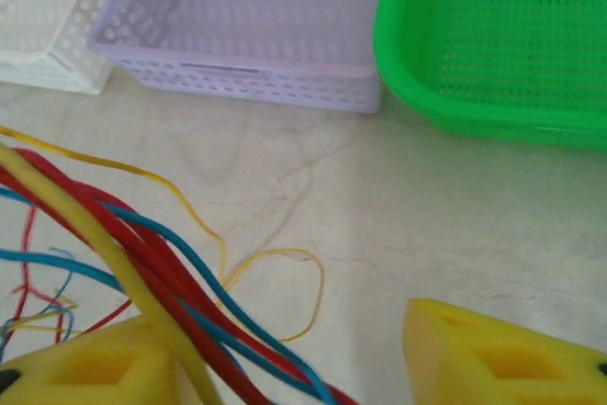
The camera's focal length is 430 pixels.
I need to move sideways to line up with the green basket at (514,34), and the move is 18 cm to the right.
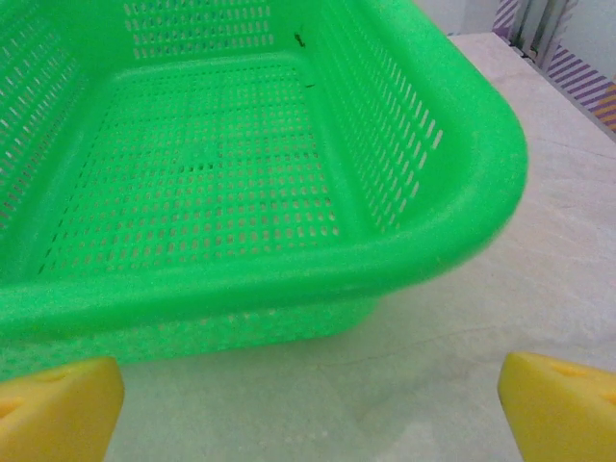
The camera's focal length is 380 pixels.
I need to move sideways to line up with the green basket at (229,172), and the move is 5 cm to the left.
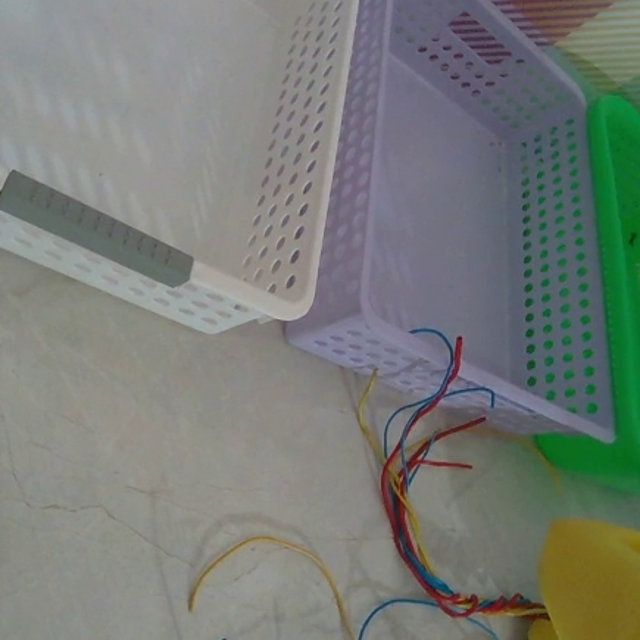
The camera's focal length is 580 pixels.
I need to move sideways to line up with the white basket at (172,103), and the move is 5 cm to the left.
